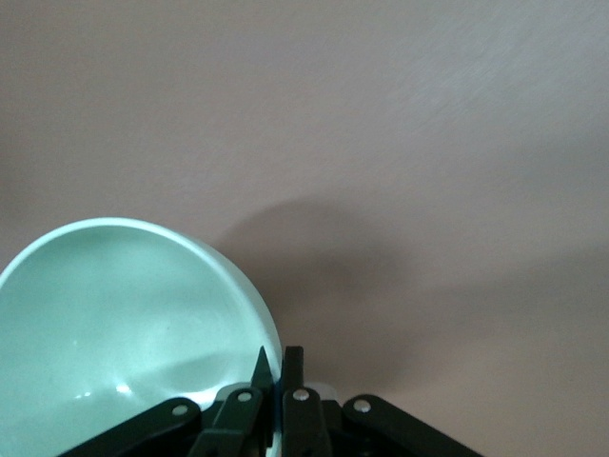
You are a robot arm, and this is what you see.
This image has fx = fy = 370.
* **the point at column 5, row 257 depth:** 0.27 m
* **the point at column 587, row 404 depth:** 0.22 m
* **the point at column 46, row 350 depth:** 0.16 m
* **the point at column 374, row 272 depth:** 0.23 m
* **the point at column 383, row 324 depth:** 0.24 m
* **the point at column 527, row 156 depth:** 0.21 m
